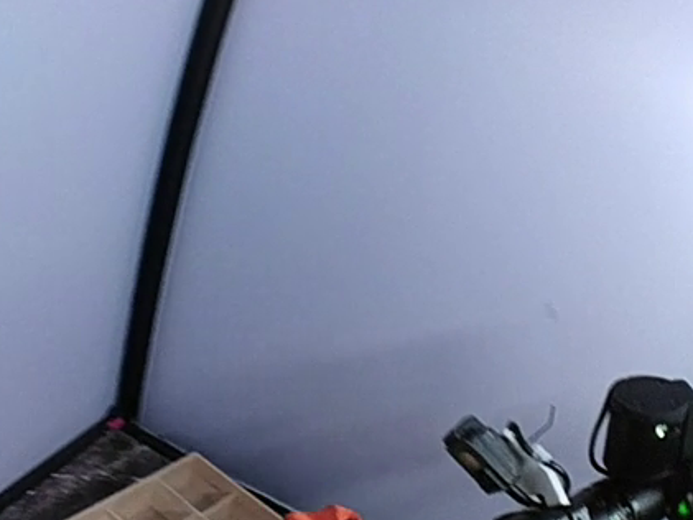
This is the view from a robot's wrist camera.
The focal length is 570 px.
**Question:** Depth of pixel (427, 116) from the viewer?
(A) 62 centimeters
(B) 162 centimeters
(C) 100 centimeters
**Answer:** (A) 62 centimeters

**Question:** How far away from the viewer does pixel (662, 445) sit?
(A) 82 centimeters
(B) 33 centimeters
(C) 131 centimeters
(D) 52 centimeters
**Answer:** (B) 33 centimeters

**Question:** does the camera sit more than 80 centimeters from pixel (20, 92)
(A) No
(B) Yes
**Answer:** (A) No

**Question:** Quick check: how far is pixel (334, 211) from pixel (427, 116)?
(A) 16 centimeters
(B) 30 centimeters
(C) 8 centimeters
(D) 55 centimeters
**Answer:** (A) 16 centimeters

